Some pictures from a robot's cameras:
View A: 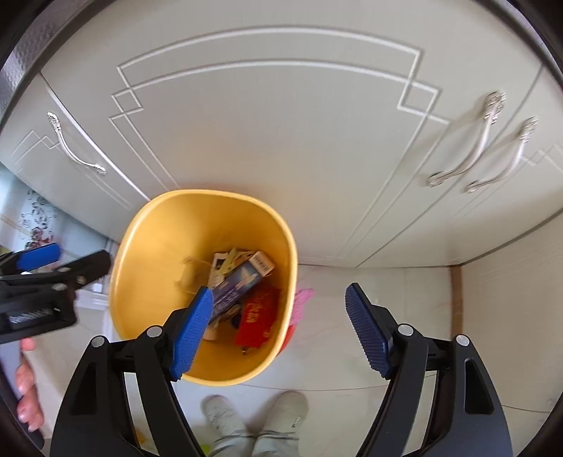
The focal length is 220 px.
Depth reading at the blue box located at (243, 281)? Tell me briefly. Roughly 33.8 centimetres from the viewpoint.
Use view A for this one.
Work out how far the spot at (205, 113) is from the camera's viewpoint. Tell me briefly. Maybe 14.9 centimetres.
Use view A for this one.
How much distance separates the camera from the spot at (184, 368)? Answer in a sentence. Its depth is about 6.8 centimetres.
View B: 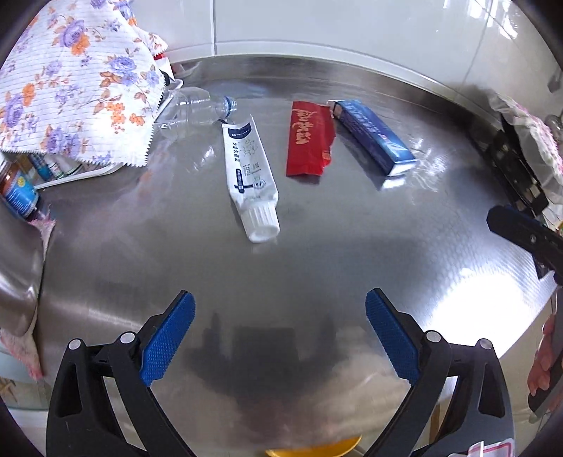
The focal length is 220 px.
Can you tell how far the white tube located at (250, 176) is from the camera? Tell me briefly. About 18.9 centimetres.
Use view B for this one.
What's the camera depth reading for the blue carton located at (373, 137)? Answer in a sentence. The blue carton located at (373, 137) sits about 21.6 centimetres away.
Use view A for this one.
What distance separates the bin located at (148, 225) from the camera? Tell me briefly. Maybe 24.7 centimetres.
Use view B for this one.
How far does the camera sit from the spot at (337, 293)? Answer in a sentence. The camera is 15.1 centimetres from the spot at (337, 293).
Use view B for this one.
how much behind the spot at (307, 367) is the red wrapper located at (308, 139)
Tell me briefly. Around 9.2 centimetres deeper.
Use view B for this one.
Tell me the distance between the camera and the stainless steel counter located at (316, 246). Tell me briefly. Somewhere near 17.0 centimetres.
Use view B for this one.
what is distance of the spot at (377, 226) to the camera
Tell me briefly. Roughly 18.4 centimetres from the viewpoint.
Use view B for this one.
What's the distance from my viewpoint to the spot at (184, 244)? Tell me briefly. Around 16.2 centimetres.
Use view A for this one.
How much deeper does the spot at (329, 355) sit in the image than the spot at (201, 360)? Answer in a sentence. I'd say 34.7 centimetres.
